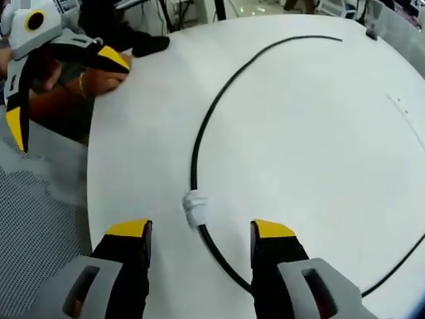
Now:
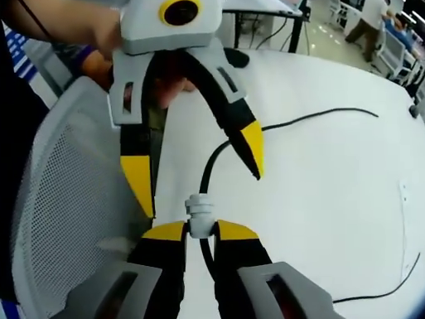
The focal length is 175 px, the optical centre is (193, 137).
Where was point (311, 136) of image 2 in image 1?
[260, 82]
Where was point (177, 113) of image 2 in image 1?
[102, 116]
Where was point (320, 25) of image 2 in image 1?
[256, 6]
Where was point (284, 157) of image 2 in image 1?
[232, 114]
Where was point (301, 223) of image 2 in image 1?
[290, 187]
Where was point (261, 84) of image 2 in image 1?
[187, 56]
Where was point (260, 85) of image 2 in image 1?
[186, 58]
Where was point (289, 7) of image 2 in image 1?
out of view
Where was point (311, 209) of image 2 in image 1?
[296, 163]
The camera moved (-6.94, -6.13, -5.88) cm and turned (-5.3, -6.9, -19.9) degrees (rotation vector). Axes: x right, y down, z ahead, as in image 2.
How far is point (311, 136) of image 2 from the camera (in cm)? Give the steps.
Match in image 1: (260, 82)
Lens distortion: too large to triangulate
Depth by eye ~ 29.3 cm
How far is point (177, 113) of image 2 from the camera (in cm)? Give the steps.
Match in image 1: (102, 116)
Lens distortion: too large to triangulate
Depth by eye ~ 34.8 cm
